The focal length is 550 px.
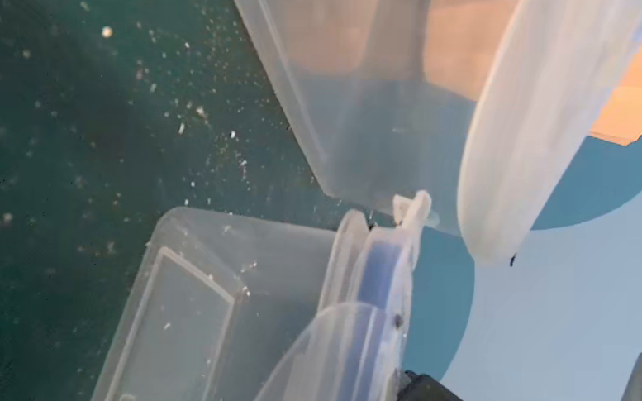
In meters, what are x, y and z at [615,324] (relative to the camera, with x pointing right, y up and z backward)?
(0.342, -0.134, -0.671)

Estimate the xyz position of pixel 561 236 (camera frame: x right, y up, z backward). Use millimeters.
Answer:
(294, -40, -700)

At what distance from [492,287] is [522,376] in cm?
9.8

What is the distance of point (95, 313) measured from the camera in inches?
4.20

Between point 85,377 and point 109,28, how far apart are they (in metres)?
0.06

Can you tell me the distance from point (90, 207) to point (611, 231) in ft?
2.36

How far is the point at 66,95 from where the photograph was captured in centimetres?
8.5

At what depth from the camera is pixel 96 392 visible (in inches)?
4.47

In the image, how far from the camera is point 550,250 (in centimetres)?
69.7

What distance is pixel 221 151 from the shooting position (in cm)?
14.3

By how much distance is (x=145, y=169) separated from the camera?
0.11 m

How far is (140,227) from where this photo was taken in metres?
0.12

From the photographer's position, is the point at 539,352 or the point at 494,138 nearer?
the point at 494,138

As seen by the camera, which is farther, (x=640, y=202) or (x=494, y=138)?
(x=640, y=202)

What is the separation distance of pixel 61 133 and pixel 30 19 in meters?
0.02

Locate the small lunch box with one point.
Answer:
(187,342)

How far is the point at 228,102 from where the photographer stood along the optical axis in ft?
0.46

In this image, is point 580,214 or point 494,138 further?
point 580,214
